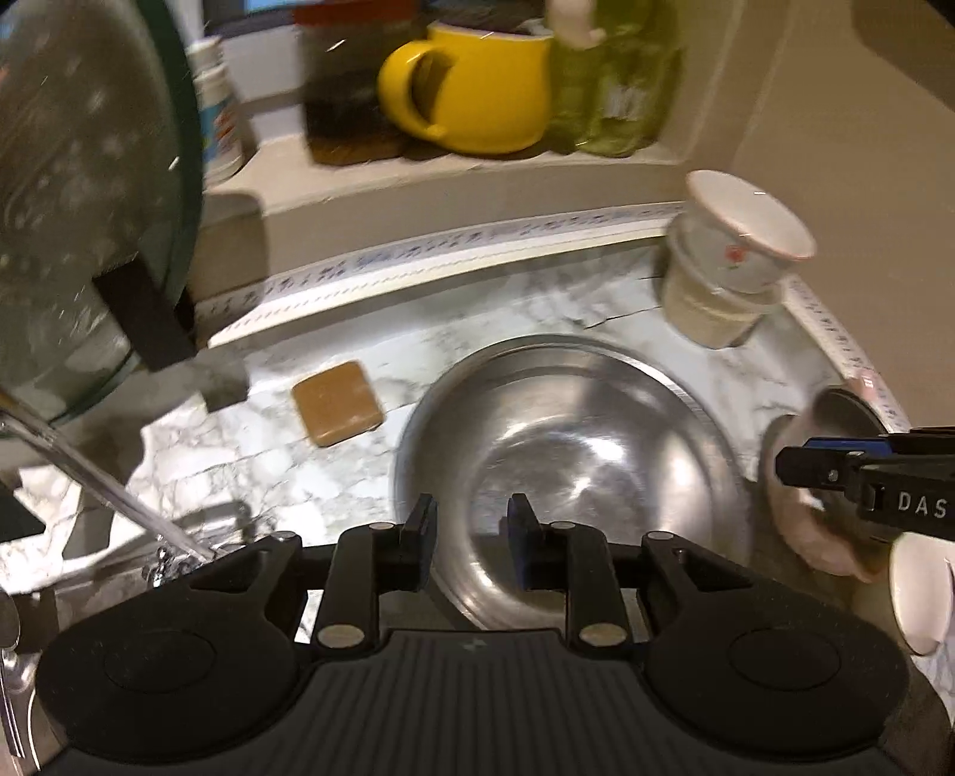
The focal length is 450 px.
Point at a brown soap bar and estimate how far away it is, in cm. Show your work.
Pixel: (338, 402)
Opposite edges: (301, 420), (374, 389)
Apparent span = √((374 − 301)² + (420 − 389)²) = 79 px
Physical span ≈ 5.0 cm
Distance from the camera = focal length × physical span ÷ apparent span = 450 × 5.0 ÷ 79 = 28.5 cm
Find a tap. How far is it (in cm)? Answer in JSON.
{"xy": [96, 478], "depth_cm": 11.2}
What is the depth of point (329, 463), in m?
0.26
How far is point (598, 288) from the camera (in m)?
0.37
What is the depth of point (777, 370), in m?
0.35
